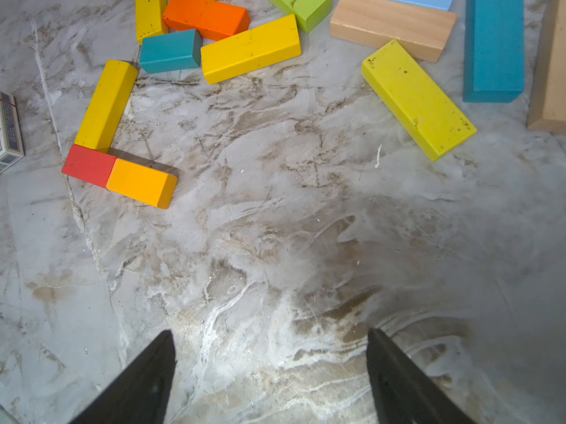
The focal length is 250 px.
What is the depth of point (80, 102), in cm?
27.8
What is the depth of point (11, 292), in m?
0.251
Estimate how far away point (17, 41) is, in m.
0.327
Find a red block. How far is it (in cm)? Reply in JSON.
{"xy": [89, 164], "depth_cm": 23.8}
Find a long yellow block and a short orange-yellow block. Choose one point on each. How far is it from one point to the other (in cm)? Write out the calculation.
Long yellow block: pixel (437, 124), depth ≈ 17.1 cm
Short orange-yellow block: pixel (141, 182), depth ≈ 21.9 cm
Difference in the image plane ≈ 23.3 cm
Depth difference = 21.9 − 17.1 = 4.8 cm
Straight-line distance = √(difference in the image plane² + depth difference²) = √(23.3² + 4.8²) = 23.8 cm
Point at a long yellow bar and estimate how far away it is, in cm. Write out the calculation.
Position in the image: (268, 43)
Opposite edges: (202, 66), (298, 34)
Span in the image = √((298 − 202)² + (66 − 34)²) = 101 px
Actual span ≈ 8.9 cm
Distance from the camera = focal length × actual span / span in the image = 250 × 8.9 / 101 = 22.0 cm
